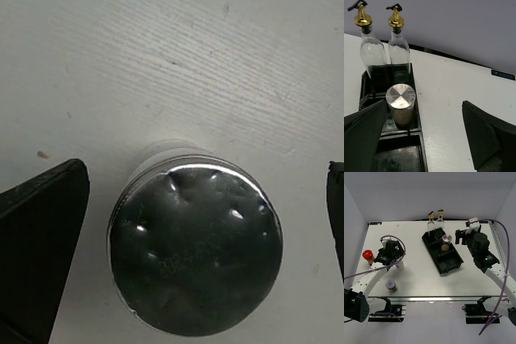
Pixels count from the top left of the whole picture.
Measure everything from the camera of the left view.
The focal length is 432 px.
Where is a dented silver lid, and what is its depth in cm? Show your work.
Location: (195, 246)
Endpoints: (160, 328), (228, 162)
Size in pixels = sqrt((228 - 160)^2 + (328 - 162)^2) = 179 px
True size: about 5.7 cm
Distance = focal length * true size / size in pixels = 432 * 5.7 / 179 = 13.8 cm
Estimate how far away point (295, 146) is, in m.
0.30
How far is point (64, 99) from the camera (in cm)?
27.0
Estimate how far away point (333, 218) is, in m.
0.14
